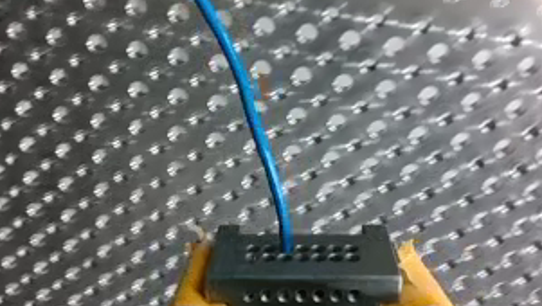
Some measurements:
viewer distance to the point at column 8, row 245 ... 0.323 metres
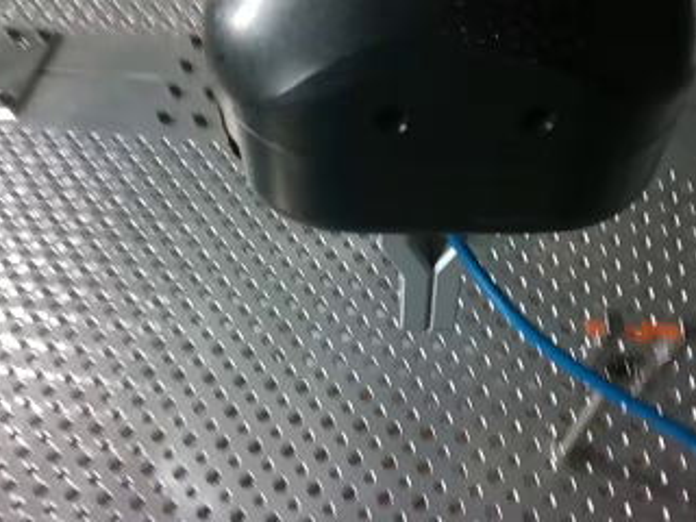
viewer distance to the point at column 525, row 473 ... 0.365 metres
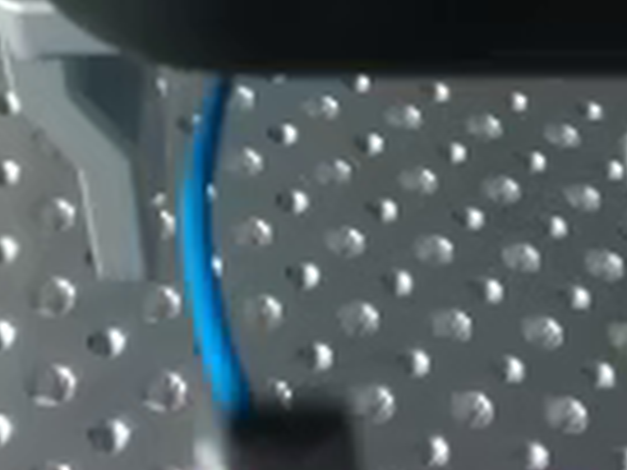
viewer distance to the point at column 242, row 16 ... 0.088 metres
